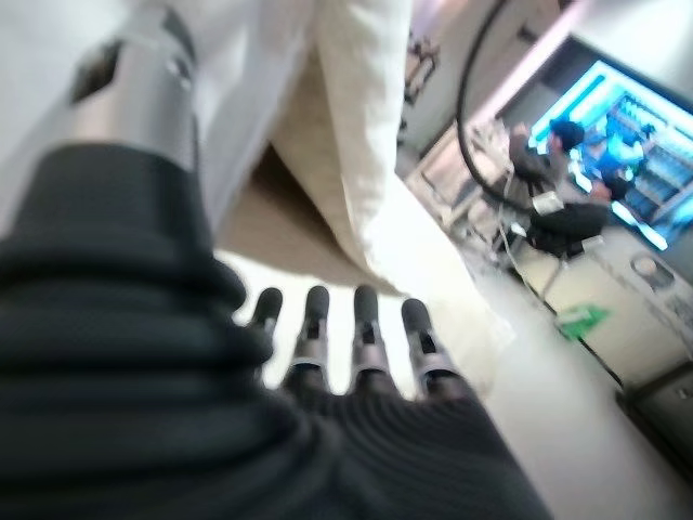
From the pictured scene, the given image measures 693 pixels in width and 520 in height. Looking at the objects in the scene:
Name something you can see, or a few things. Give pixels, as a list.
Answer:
- person (552, 183)

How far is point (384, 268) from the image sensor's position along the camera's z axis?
0.51 metres

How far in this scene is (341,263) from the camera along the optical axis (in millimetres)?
442

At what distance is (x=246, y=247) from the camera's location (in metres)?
0.33
